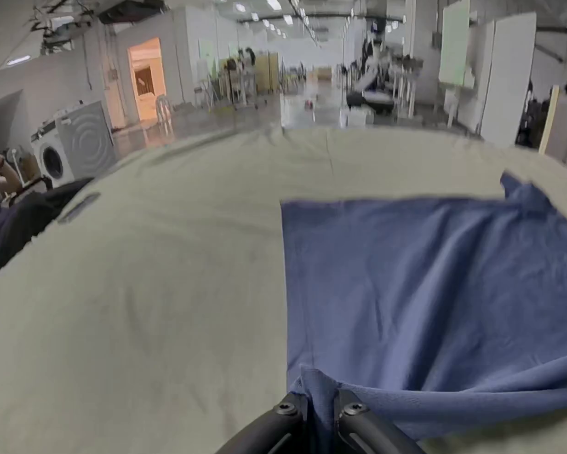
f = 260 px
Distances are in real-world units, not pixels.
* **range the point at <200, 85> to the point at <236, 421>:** 7.277 m
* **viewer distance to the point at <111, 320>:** 0.267 m
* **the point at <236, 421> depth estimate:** 0.166 m
